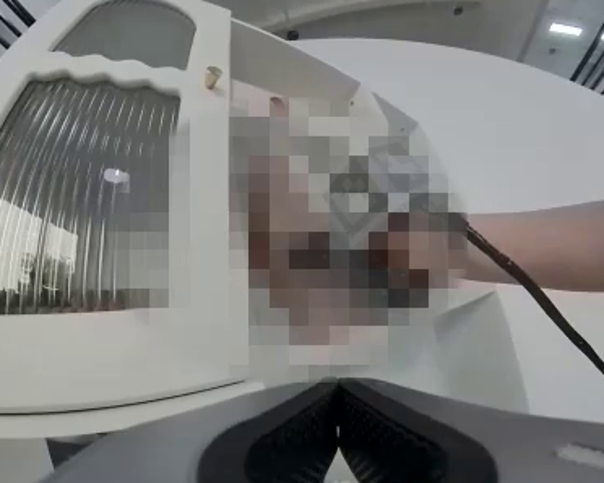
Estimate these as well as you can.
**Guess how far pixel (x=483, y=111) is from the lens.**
97.2 cm

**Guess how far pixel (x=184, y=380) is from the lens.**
14.5 cm

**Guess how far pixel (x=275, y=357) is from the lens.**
19.9 cm

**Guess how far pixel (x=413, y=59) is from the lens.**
128.2 cm

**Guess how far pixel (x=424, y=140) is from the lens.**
76.7 cm

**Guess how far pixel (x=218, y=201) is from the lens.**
21.9 cm

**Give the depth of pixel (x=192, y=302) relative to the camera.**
17.1 cm

